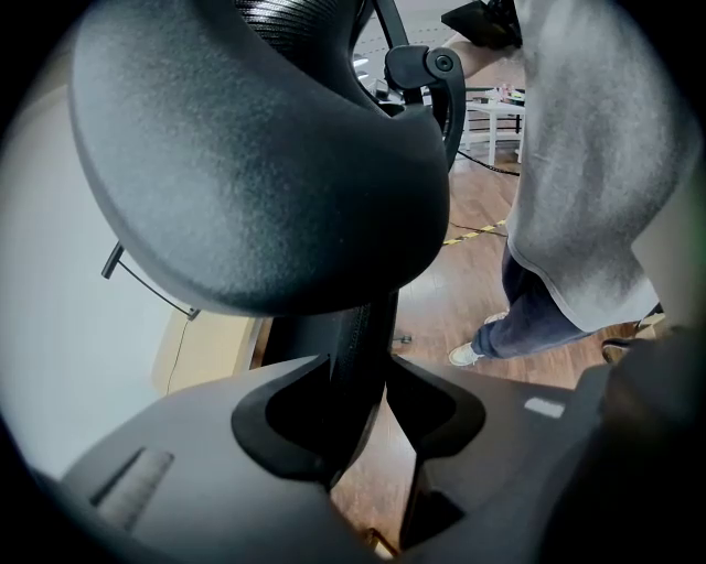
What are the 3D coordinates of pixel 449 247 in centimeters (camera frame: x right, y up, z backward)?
(72.0, 22.6, -115.3)

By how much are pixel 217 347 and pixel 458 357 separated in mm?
1035

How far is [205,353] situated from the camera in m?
0.419

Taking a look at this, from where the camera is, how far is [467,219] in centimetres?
122.3

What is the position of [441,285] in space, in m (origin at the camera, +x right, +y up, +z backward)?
(0.571, -0.058, -1.016)

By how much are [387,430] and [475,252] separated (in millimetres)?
1251

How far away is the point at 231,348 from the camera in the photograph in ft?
1.278

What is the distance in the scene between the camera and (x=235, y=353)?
0.375 metres

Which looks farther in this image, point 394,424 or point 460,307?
point 460,307

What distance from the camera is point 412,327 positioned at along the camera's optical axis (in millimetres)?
948

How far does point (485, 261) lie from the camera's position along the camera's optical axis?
974 millimetres

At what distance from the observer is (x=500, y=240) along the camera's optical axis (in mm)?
1005

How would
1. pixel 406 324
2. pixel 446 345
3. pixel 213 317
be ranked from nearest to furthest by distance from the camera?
pixel 213 317, pixel 446 345, pixel 406 324

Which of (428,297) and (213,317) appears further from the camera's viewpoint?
(428,297)

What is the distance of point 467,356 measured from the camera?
0.703m

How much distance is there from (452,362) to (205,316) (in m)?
1.172

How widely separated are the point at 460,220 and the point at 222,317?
1.682 meters
